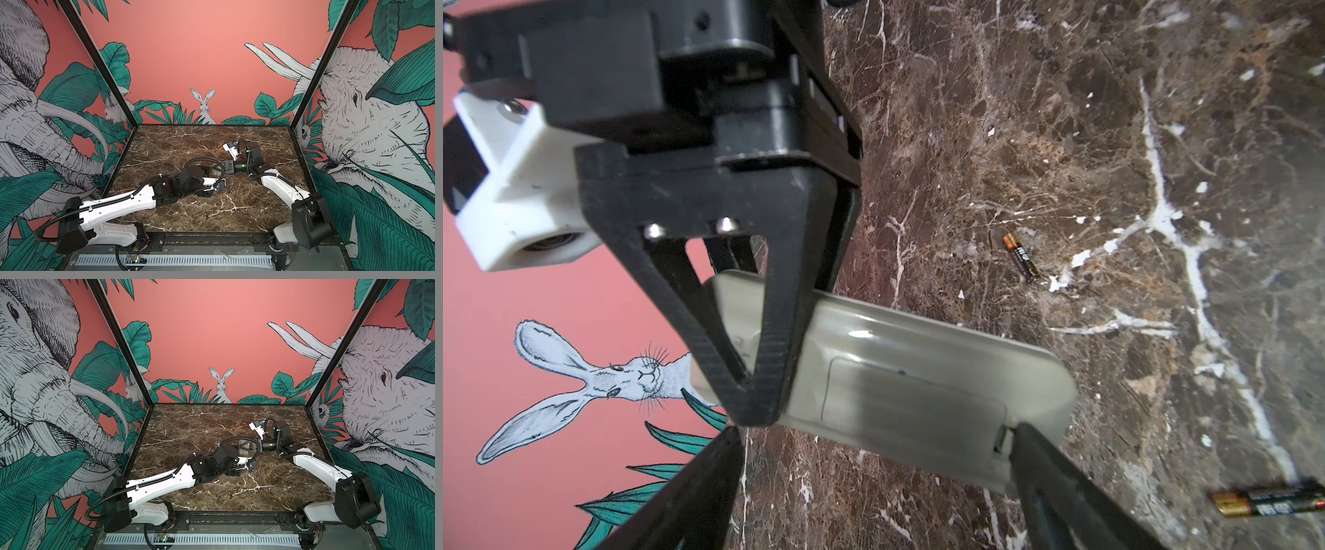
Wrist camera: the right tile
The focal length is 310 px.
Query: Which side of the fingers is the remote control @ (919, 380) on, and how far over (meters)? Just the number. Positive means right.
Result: 0.015
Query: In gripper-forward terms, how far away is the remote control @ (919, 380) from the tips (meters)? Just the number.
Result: 0.009
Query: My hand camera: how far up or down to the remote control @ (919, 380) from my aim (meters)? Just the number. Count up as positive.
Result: 0.015
